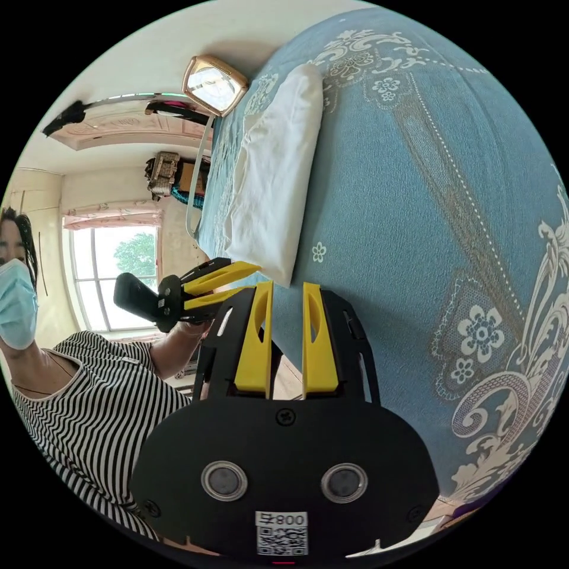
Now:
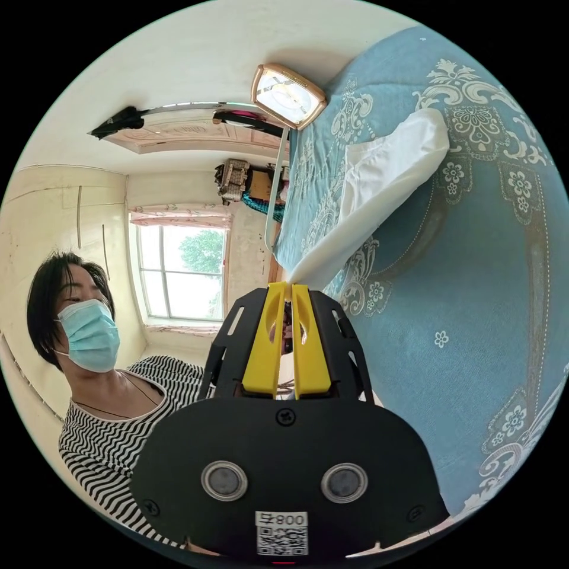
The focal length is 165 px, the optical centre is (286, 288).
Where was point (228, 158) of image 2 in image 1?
[159, 151]
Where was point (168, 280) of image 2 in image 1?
[102, 289]
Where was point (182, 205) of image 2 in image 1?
[113, 204]
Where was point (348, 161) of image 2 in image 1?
[245, 129]
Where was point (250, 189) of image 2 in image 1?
[180, 183]
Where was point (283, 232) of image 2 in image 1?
[203, 216]
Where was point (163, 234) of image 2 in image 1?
[94, 238]
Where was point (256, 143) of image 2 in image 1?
[188, 134]
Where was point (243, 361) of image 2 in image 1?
on the gripper
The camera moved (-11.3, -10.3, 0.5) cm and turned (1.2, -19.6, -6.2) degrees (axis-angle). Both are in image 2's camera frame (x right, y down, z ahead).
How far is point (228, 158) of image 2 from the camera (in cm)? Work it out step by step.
In image 1: (159, 151)
Lens distortion: too large to triangulate
Estimated depth ≈ 180.7 cm
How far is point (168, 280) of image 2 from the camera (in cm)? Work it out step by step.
In image 1: (102, 289)
Lens distortion: too large to triangulate
Estimated depth ≈ 335.8 cm
